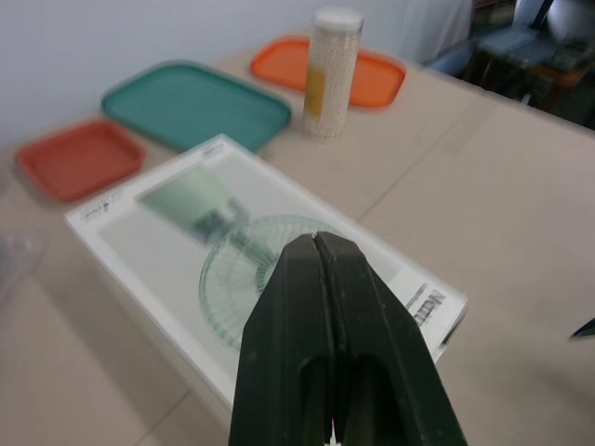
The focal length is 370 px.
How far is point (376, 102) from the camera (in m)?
0.535
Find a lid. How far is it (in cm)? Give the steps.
Location: (329, 18)
Edges: (314, 15), (363, 21)
Size in pixels = √((363 − 314)² + (21 − 15)²) = 49 px
Physical size ≈ 5.5 cm
Depth = focal length × physical size / size in pixels = 370 × 5.5 / 49 = 41.5 cm
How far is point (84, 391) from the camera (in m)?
0.267
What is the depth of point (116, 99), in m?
0.513
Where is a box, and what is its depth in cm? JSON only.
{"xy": [187, 237], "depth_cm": 25.7}
